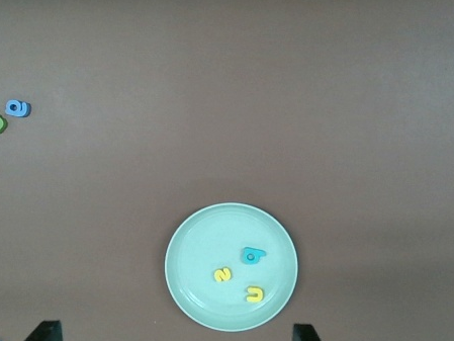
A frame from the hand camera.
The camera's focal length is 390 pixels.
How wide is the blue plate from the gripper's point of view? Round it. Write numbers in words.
Twenty centimetres
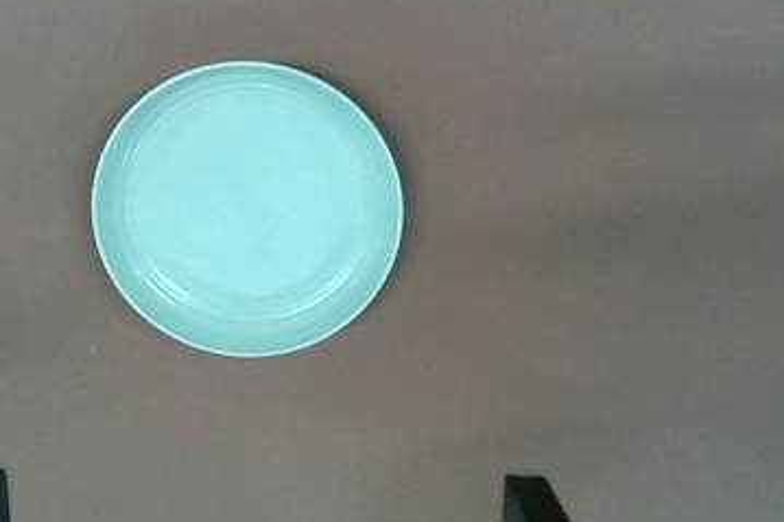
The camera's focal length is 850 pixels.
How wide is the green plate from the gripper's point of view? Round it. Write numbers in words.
Twenty centimetres
